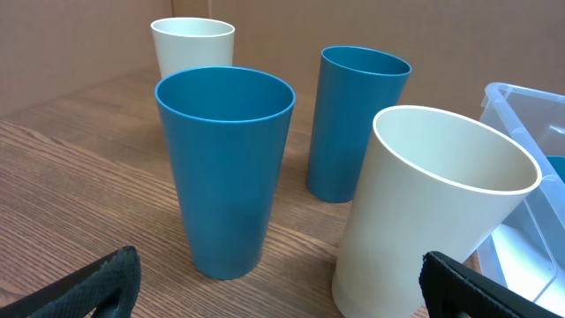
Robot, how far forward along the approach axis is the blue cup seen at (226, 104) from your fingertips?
Around 16.1 cm.
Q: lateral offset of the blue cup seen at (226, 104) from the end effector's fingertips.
Left 4.7 cm.
